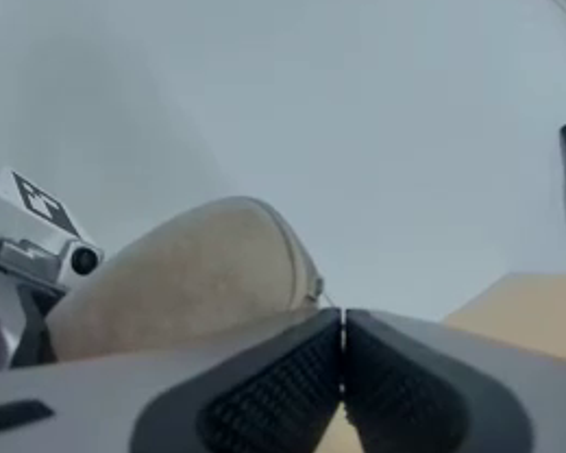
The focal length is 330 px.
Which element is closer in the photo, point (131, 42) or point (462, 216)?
point (131, 42)

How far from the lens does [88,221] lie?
40.3 cm

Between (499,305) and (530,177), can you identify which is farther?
(530,177)

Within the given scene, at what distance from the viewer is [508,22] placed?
0.993m

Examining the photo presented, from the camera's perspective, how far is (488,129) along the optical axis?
827 millimetres

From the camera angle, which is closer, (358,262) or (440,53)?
(358,262)

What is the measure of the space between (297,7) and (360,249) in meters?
0.474

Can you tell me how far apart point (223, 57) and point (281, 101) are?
0.394 ft

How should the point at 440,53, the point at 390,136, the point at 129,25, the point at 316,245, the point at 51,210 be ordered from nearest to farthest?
the point at 51,210
the point at 129,25
the point at 316,245
the point at 390,136
the point at 440,53

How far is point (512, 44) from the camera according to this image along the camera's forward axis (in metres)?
0.982

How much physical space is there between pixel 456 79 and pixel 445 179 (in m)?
0.313

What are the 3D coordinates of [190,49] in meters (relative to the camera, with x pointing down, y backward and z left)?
(-0.260, -0.453, 0.150)

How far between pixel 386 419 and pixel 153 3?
1.838ft

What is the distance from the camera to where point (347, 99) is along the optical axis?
1.921ft

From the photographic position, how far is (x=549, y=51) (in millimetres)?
1229

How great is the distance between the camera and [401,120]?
652 millimetres

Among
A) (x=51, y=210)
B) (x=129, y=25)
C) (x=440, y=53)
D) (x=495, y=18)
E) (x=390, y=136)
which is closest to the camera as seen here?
(x=51, y=210)

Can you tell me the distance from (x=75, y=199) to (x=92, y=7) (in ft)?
0.885

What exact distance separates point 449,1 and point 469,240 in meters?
0.755

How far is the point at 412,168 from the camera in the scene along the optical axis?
660 mm

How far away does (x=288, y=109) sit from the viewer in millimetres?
528

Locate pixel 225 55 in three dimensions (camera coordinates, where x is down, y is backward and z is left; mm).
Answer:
(-264, -478, 100)

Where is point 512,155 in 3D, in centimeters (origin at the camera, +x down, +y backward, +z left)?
(-20.1, -89.0, -74.2)
